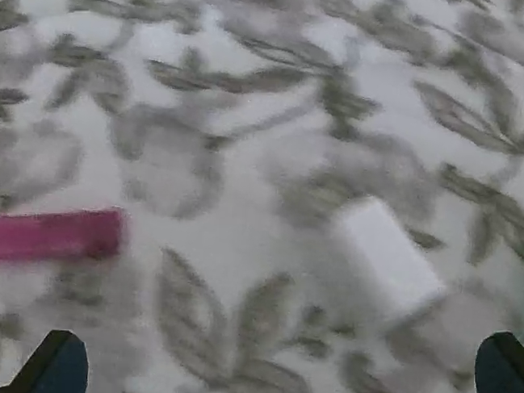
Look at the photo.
- If you edit the photo so the magenta stick seen at (39, 236) and the white block seen at (386, 263) trade places, would the magenta stick seen at (39, 236) then be on the left or right of the white block seen at (386, 263)?
- right
- If a caption for this image read 'the white block seen at (386, 263) is on the right, the magenta stick seen at (39, 236) is on the left', would the caption contain an error?
- no
